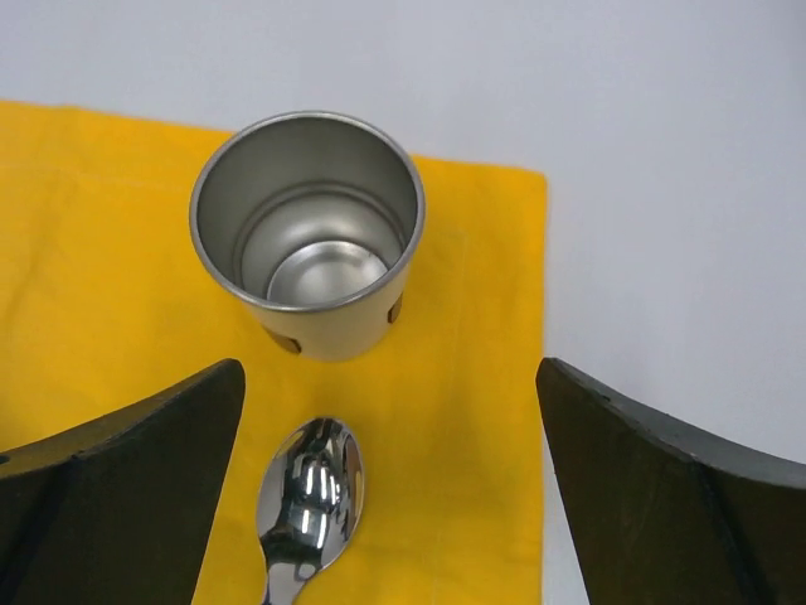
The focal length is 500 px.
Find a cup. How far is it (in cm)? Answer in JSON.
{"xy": [309, 202], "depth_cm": 21.5}
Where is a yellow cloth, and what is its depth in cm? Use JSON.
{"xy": [113, 311], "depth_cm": 23.2}
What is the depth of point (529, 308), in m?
0.243
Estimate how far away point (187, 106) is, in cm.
28.2
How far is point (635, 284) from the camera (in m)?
0.252
